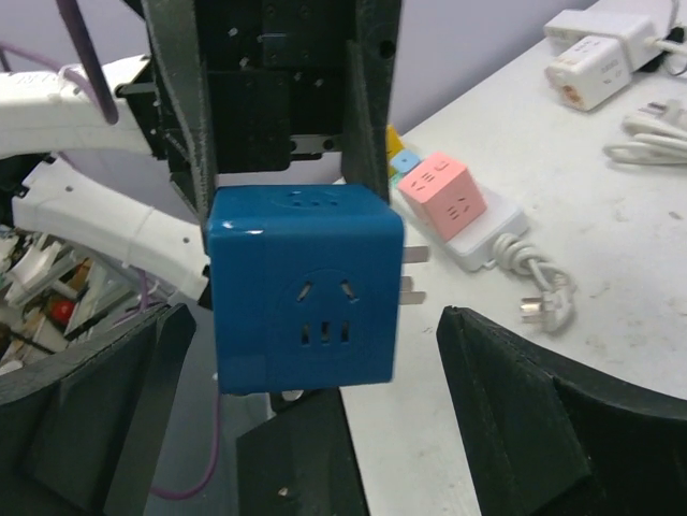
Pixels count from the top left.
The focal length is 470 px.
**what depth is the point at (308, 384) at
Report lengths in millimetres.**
149 mm

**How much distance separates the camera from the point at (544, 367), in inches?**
3.7 in

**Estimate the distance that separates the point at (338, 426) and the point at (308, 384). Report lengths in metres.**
0.332 m

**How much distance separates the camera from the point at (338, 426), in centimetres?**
45.7 cm

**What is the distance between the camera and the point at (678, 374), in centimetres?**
33.5 cm

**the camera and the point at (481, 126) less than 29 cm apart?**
No

